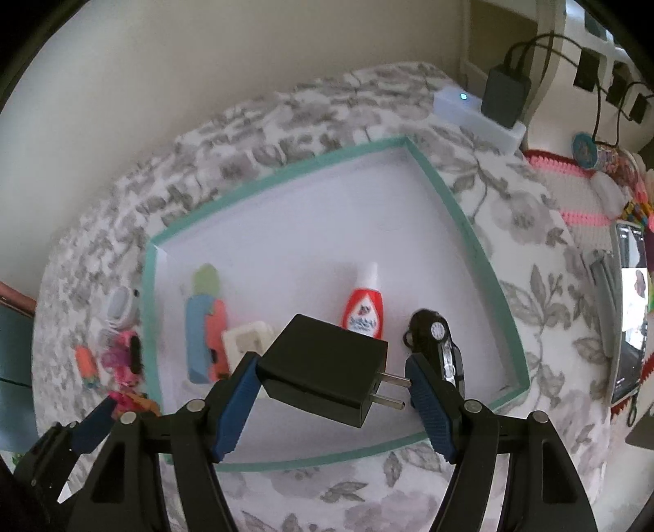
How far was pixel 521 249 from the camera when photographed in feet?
0.56

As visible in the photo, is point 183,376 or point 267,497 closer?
point 267,497

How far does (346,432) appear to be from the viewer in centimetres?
15.8

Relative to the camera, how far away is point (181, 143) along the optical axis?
33.7 cm

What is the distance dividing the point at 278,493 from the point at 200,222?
10.39 inches

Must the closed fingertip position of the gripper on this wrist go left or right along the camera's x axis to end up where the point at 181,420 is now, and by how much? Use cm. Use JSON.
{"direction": "left", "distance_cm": 5.1}

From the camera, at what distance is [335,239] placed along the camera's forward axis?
0.675 ft

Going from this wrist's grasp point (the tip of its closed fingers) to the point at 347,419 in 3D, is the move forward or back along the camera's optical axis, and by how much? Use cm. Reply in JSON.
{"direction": "back", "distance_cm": 2.3}

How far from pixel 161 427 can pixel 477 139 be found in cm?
35.0

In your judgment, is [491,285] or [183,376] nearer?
[491,285]

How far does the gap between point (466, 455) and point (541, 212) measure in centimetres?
24.6

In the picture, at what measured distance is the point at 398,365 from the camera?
166mm

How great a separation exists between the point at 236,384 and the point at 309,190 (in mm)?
191

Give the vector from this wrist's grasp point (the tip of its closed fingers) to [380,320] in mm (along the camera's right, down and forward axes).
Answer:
(31, -16, 33)

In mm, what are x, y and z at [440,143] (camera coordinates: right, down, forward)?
(119, -159, 223)

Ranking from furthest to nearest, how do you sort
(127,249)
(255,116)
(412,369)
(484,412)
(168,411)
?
(255,116) → (127,249) → (168,411) → (412,369) → (484,412)

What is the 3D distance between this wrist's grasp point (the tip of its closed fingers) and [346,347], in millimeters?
18

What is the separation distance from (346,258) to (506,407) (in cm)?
17.5

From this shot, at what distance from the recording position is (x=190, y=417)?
0.219 feet

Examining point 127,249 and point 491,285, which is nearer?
point 491,285

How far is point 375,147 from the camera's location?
0.20 m

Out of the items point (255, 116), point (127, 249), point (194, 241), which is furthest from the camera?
point (255, 116)

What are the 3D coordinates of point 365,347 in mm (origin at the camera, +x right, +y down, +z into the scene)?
(16, 27, 114)

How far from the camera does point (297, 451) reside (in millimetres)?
159

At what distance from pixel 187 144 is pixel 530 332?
52.5 cm

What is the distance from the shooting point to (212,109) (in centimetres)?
34.9

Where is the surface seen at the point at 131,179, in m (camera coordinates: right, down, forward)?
(-0.409, -0.222, 0.354)
